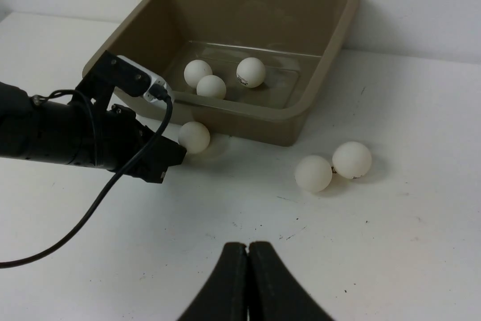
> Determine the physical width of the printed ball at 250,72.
4.0 cm
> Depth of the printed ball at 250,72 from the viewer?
53.5 cm
